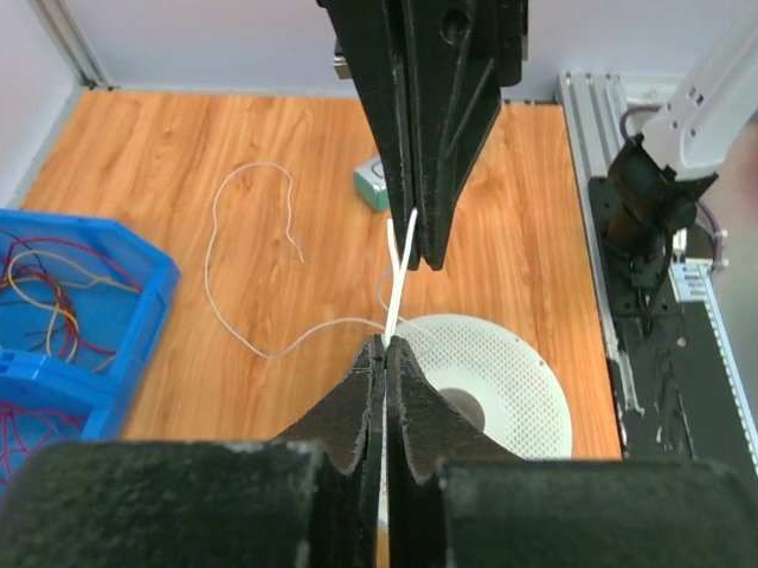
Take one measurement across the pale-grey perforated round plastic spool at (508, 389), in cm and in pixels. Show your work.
Physical span ~ 16.6 cm
Endpoints: (429, 316), (571, 448)
Span in pixels = sqrt((571 - 429)**2 + (448 - 316)**2) = 194 px
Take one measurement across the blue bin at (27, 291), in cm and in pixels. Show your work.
Physical span ~ 18.2 cm
Endpoints: (19, 405), (33, 213)
Span in pixels = sqrt((33 - 19)**2 + (405 - 213)**2) = 193 px
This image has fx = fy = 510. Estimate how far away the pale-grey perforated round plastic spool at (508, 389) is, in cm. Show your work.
Depth = focal length * physical span / span in pixels = 510 * 16.6 / 194 = 43.6 cm
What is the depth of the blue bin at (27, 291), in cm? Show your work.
Depth = focal length * physical span / span in pixels = 510 * 18.2 / 193 = 48.1 cm
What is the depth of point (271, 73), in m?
0.79
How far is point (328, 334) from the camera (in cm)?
54.9
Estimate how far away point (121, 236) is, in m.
0.49
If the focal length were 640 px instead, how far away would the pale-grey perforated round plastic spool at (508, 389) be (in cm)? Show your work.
Depth = focal length * physical span / span in pixels = 640 * 16.6 / 194 = 54.8 cm
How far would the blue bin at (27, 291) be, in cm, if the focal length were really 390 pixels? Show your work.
Depth = focal length * physical span / span in pixels = 390 * 18.2 / 193 = 36.8 cm
